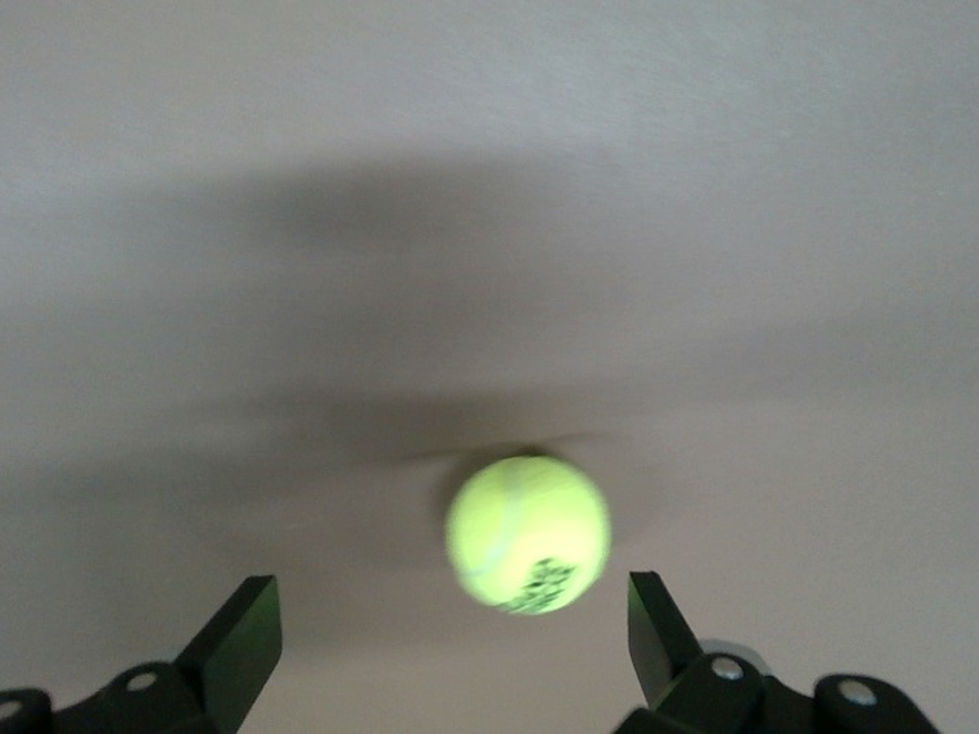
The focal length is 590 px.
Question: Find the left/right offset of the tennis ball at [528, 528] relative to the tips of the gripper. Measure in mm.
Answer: 26 right

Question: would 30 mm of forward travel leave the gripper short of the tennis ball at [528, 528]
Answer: yes

